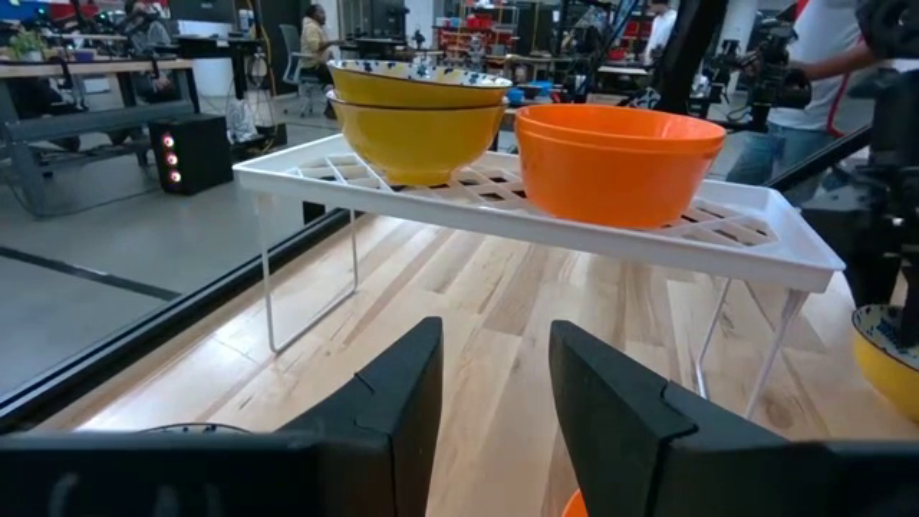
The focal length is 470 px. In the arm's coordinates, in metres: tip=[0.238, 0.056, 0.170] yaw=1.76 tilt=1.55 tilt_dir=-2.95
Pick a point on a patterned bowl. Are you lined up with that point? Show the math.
Patterned bowl: pixel (375, 84)
Where the gripper would land if lowered straight down: below the image
Gap right in the image ≈ -0.065 m
Gap up in the image ≈ 0.190 m
Image right, in the arm's axes = (cos(yaw), sin(yaw)) = (cos(1.76), sin(1.76)) = (-0.188, 0.982)
Image up, in the arm's axes = (-sin(yaw), cos(yaw)) = (-0.982, -0.188)
Move = gap right × image right + gap up × image up = -0.065 × (-0.188, 0.982) + 0.190 × (-0.982, -0.188) = (-0.174, -0.100) m
Goal = tip + move = (0.238, 0.056) + (-0.174, -0.100) = (0.064, -0.044) m
Distance to move = √((-0.174)² + (-0.100)²) = 0.201 m
Lined up (within 0.02 m)? 0.201 ≥ 0.02, so no
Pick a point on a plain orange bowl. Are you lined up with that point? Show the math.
Plain orange bowl: pixel (623, 187)
Where the gripper would land if lowered straight down: below the image
Gap right in the image ≈ 0.071 m
Gap up in the image ≈ 0.144 m
Image right, in the arm's axes = (cos(yaw), sin(yaw)) = (cos(1.76), sin(1.76)) = (-0.188, 0.982)
Image up, in the arm's axes = (-sin(yaw), cos(yaw)) = (-0.982, -0.188)
Move = gap right × image right + gap up × image up = 0.071 × (-0.188, 0.982) + 0.144 × (-0.982, -0.188) = (-0.155, 0.043) m
Goal = tip + move = (0.238, 0.056) + (-0.155, 0.043) = (0.083, 0.099) m
Distance to move = √((-0.155)² + 0.043²) = 0.161 m
Lined up (within 0.02 m)? 0.161 ≥ 0.02, so no
